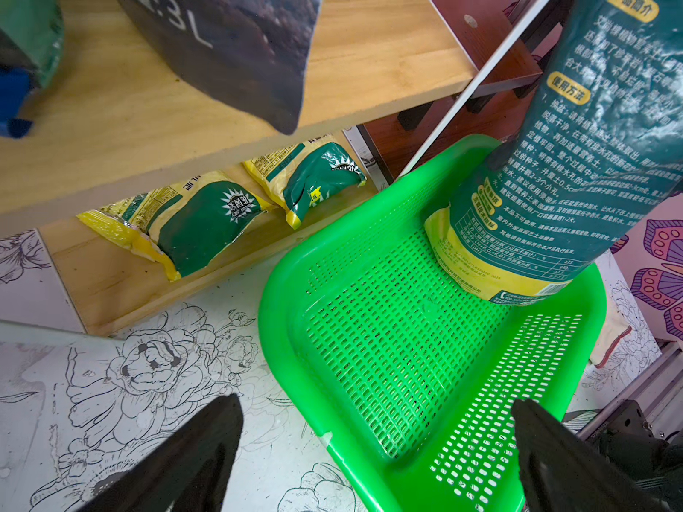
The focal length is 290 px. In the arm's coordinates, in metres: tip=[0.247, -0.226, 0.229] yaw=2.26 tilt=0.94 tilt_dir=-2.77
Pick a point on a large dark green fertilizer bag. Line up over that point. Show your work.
Large dark green fertilizer bag: at (667, 94)
Going straight down, the gripper lands at: (308, 397)
Offset right in the picture ≈ 0.168 m
Offset up in the picture ≈ 0.156 m
Picture right, in the arm's axes = (cos(yaw), sin(yaw)) = (cos(2.26), sin(2.26)) = (-0.636, 0.772)
Picture up, in the arm's axes = (-sin(yaw), cos(yaw)) = (-0.772, -0.636)
Move = offset right · picture right + offset up · picture up = 0.168 · (-0.636, 0.772) + 0.156 · (-0.772, -0.636) = (-0.227, 0.030) m
Goal = tip + move = (0.247, -0.226) + (-0.227, 0.030) = (0.020, -0.196) m
Length of the move = √((-0.227)² + 0.030²) = 0.229 m
Lined up before moving (within 0.02 m)? 0.229 ≥ 0.02, so no
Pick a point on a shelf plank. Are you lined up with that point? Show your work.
Shelf plank: at (129, 132)
Going straight down, the gripper lands at: (308, 397)
Offset right in the picture ≈ -0.093 m
Offset up in the picture ≈ 0.087 m
Picture right, in the arm's axes = (cos(yaw), sin(yaw)) = (cos(2.26), sin(2.26)) = (-0.636, 0.772)
Picture up, in the arm's axes = (-sin(yaw), cos(yaw)) = (-0.772, -0.636)
Move = offset right · picture right + offset up · picture up = -0.093 · (-0.636, 0.772) + 0.087 · (-0.772, -0.636) = (-0.008, -0.127) m
Goal = tip + move = (0.247, -0.226) + (-0.008, -0.127) = (0.239, -0.353) m
Length of the move = √((-0.008)² + (-0.127)²) = 0.127 m
Lined up (within 0.02 m)? 0.127 ≥ 0.02, so no
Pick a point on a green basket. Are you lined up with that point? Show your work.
Green basket: at (402, 363)
Going straight down, the gripper lands at: (308, 397)
Offset right in the picture ≈ 0.122 m
Offset up in the picture ≈ 0.027 m
Picture right, in the arm's axes = (cos(yaw), sin(yaw)) = (cos(2.26), sin(2.26)) = (-0.636, 0.772)
Picture up, in the arm's axes = (-sin(yaw), cos(yaw)) = (-0.772, -0.636)
Move = offset right · picture right + offset up · picture up = 0.122 · (-0.636, 0.772) + 0.027 · (-0.772, -0.636) = (-0.098, 0.077) m
Goal = tip + move = (0.247, -0.226) + (-0.098, 0.077) = (0.149, -0.149) m
Length of the move = √((-0.098)² + 0.077²) = 0.125 m
Lined up (within 0.02 m)? 0.125 ≥ 0.02, so no
